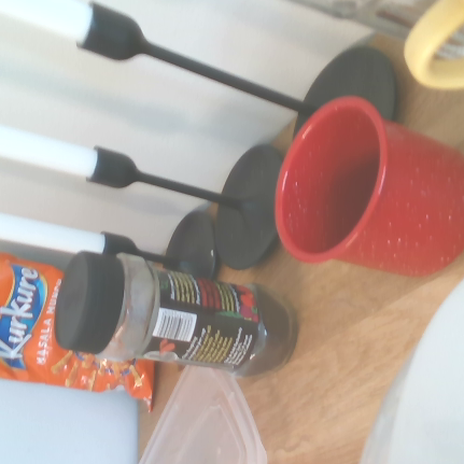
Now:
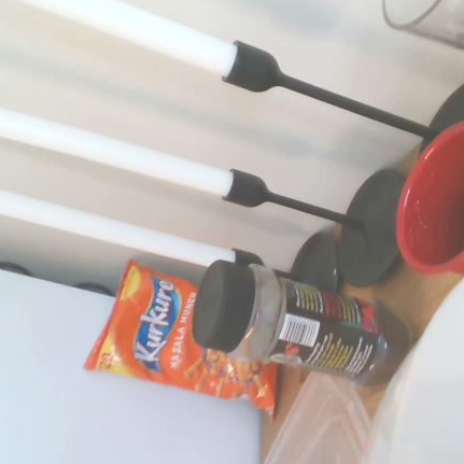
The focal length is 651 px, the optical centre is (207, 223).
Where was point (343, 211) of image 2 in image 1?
[219, 190]
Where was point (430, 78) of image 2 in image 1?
[303, 49]
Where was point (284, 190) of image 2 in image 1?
[156, 168]
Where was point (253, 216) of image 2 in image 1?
[124, 196]
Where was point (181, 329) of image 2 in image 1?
[47, 321]
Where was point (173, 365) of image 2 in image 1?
[40, 361]
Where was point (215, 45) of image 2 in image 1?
[68, 6]
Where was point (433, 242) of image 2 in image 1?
[313, 227]
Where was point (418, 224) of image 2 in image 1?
[297, 208]
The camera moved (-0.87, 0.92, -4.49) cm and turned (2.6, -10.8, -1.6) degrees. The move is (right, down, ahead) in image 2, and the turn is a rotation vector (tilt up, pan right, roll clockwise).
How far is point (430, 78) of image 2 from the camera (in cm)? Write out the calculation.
Match in image 1: (303, 49)
Lens distortion: small
With the camera's turn undone = (303, 49) rotated by (-2.6, 10.8, 1.6) degrees = (436, 77)
Parallax in x = 436 - 430 = 6 px, too small to triangulate
Depth ~ 52.0 cm
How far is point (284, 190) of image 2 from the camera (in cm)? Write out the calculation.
Match in image 1: (156, 168)
Lens distortion: small
With the camera's turn undone = (156, 168) rotated by (-2.6, 10.8, 1.6) degrees = (280, 198)
Parallax in y = 198 - 190 = 8 px, too small to triangulate
Depth ~ 64.2 cm
